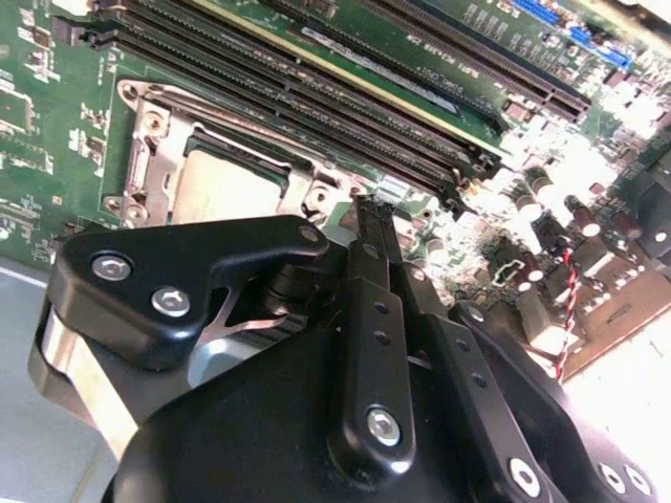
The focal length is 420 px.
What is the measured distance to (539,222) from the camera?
0.174 meters

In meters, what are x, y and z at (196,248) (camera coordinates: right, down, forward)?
(-0.030, 0.000, 0.089)

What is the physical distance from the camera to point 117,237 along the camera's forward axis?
81mm

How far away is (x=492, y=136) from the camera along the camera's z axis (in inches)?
5.20

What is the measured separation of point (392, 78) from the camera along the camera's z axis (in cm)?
12.5

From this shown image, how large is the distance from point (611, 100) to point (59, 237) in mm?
244

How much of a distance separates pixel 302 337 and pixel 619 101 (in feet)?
0.455

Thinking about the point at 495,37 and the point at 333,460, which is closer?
the point at 333,460

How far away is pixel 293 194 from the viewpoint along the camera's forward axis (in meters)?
0.167

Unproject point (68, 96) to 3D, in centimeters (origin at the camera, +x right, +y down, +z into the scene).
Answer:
(-10.2, -5.9, 15.7)

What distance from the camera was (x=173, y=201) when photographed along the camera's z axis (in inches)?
6.88

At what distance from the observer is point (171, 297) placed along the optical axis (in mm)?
74

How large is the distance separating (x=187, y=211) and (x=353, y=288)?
0.349 ft

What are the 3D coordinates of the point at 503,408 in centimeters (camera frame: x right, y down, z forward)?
(3.2, 3.0, 7.8)

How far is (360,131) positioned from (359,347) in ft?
0.318

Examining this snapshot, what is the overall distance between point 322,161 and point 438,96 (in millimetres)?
49

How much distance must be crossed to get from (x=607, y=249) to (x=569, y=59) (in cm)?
7.5

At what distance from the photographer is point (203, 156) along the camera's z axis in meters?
0.159

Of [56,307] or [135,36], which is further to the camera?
[135,36]

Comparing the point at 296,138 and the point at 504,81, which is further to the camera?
the point at 296,138

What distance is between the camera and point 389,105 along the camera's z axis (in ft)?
0.480

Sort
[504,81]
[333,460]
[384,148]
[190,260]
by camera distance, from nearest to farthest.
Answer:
[333,460], [190,260], [504,81], [384,148]

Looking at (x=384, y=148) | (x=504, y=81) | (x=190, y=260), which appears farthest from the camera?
(x=384, y=148)
